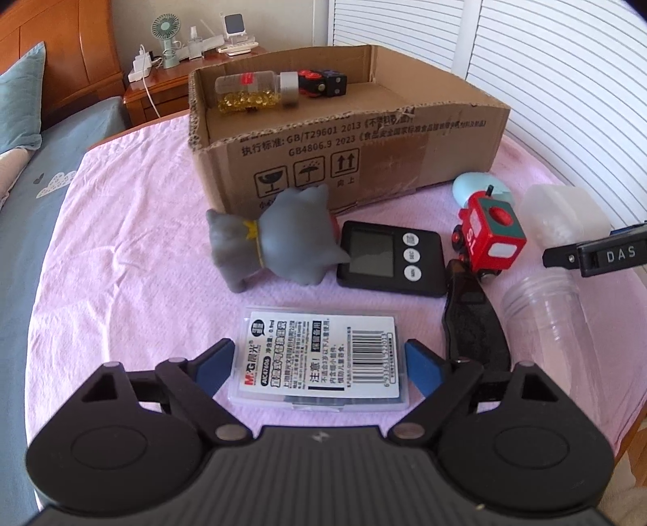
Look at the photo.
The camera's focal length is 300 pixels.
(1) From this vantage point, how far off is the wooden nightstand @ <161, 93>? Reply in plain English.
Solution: Roughly 0.655 m.
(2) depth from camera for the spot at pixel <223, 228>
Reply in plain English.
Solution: The camera is 0.151 m from the spot at pixel <223, 228>.
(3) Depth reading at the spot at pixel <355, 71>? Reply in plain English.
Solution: Estimated at 0.358 m.
